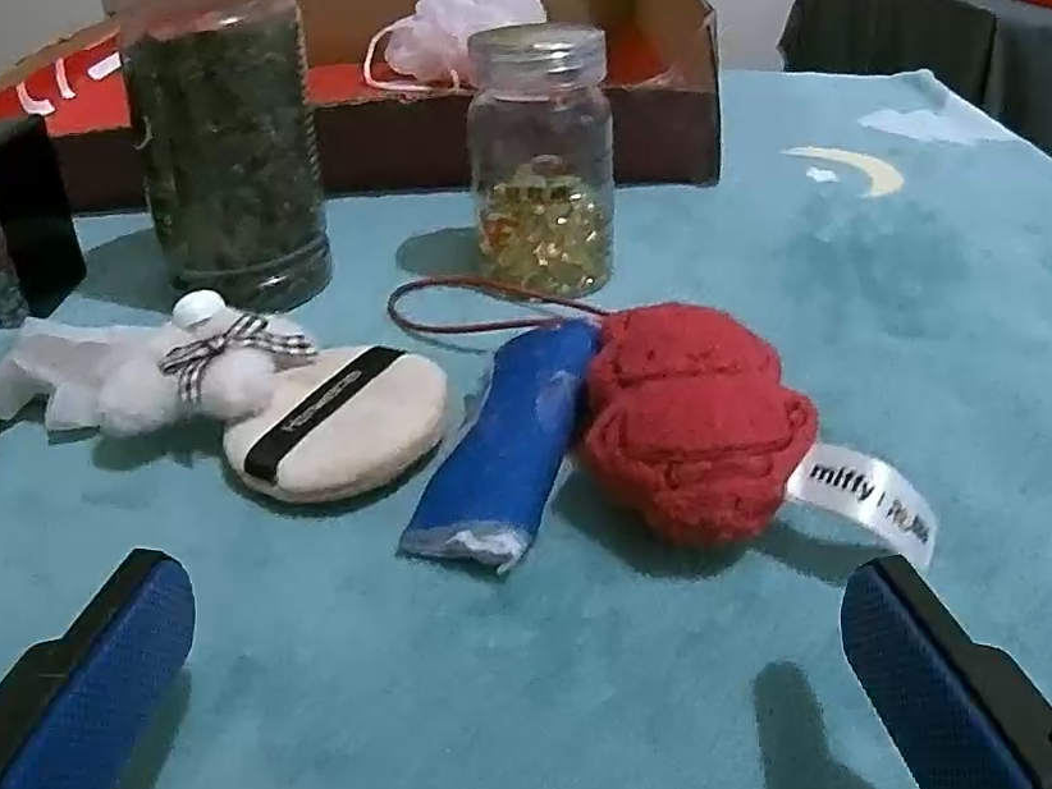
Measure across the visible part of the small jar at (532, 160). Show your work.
True span ≈ 4.1 cm
Endpoints: (471, 160), (612, 160)
Span in pixels = 612 − 471 = 141 px
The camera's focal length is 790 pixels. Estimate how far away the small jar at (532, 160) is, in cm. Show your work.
Distance from the camera = focal length × true span ÷ span in pixels = 790 × 4.1 ÷ 141 = 23.0 cm
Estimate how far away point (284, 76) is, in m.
0.213
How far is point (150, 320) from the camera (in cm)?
23.7
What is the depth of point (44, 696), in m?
0.069
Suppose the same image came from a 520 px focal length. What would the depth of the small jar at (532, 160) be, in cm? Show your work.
Distance from the camera = focal length × true span ÷ span in pixels = 520 × 4.1 ÷ 141 = 15.1 cm
